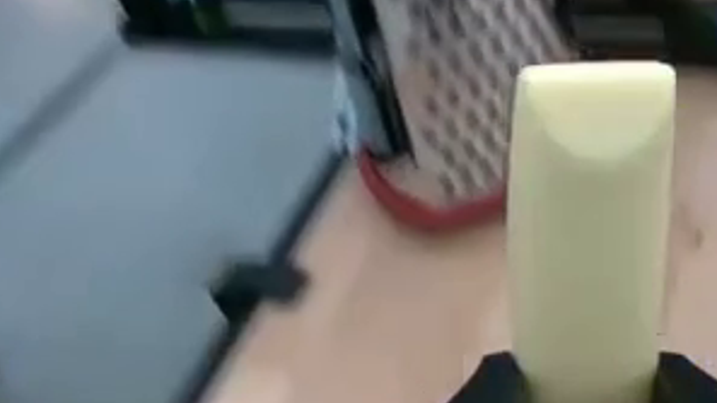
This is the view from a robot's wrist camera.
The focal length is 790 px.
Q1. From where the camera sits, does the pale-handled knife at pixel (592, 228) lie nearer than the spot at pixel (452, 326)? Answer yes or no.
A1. yes

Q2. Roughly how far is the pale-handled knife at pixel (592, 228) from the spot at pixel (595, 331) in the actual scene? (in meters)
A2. about 0.013 m

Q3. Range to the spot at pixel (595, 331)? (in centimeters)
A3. about 9.1 cm

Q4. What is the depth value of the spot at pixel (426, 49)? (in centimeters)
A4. about 41.5 cm

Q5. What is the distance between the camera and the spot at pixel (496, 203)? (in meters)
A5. about 0.465 m

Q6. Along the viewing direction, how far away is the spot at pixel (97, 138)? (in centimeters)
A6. about 191.0 cm

